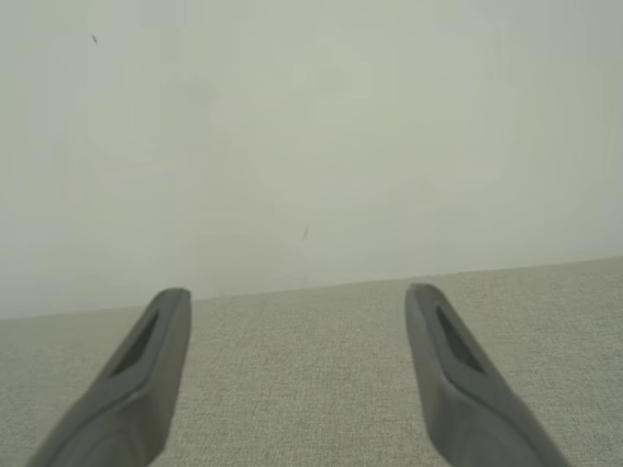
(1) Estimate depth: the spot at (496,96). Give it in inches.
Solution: I'd estimate 22.0 inches.
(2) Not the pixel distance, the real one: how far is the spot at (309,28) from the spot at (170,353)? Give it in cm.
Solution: Around 52.4 centimeters, point to point.
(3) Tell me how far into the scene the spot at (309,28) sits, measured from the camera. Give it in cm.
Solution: Close to 56.5 centimeters.
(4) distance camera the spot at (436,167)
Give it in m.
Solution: It's about 0.590 meters away.
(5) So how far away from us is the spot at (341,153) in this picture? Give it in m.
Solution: It's roughly 0.599 meters from the lens.
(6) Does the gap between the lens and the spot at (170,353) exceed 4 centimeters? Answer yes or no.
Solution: Yes.
